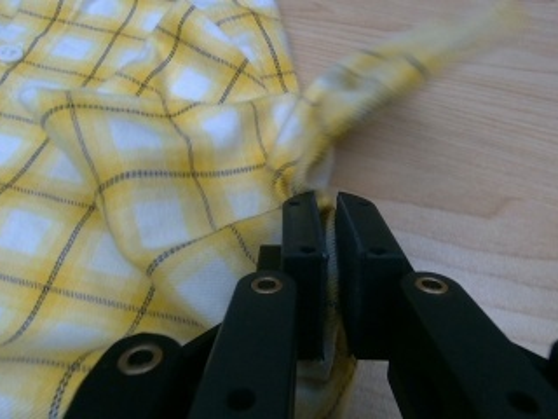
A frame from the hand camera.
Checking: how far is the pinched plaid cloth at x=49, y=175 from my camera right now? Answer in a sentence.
The depth of the pinched plaid cloth at x=49, y=175 is 0.131 m.
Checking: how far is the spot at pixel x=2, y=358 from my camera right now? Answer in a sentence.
The depth of the spot at pixel x=2, y=358 is 0.084 m.
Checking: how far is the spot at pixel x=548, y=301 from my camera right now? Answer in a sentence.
The depth of the spot at pixel x=548, y=301 is 0.121 m.
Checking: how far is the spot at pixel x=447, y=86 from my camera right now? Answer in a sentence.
The depth of the spot at pixel x=447, y=86 is 0.172 m.
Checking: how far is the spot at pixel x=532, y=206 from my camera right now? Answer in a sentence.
The depth of the spot at pixel x=532, y=206 is 0.140 m.
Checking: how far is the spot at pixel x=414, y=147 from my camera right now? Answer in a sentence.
The depth of the spot at pixel x=414, y=147 is 0.153 m.
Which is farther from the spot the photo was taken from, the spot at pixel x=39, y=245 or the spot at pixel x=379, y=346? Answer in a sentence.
Of the spot at pixel x=39, y=245 and the spot at pixel x=379, y=346, the camera is farther from the spot at pixel x=39, y=245.
